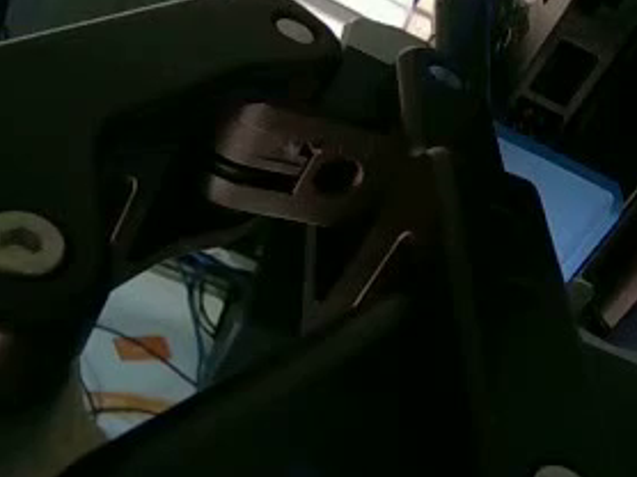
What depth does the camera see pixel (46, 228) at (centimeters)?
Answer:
7.7 cm
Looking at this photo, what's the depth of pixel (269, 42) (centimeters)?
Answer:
10.7 cm
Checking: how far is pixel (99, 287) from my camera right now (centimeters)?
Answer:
7.5 cm
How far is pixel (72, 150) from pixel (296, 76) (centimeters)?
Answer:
3.3 cm
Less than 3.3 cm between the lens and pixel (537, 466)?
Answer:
No
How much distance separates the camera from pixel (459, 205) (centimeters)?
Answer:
9.2 cm
